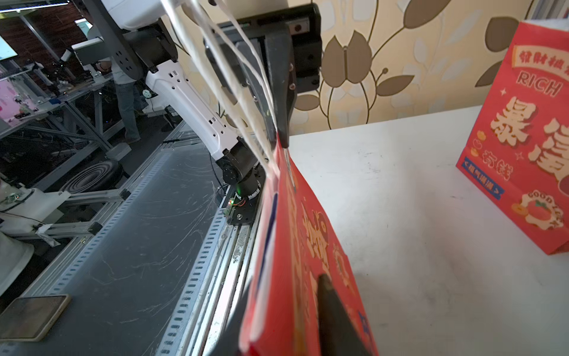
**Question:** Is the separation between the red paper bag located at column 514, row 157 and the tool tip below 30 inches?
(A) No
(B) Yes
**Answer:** B

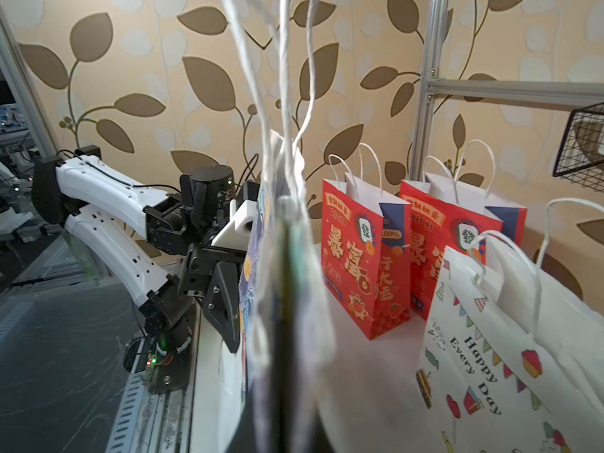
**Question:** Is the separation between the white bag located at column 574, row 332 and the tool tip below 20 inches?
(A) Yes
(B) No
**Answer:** A

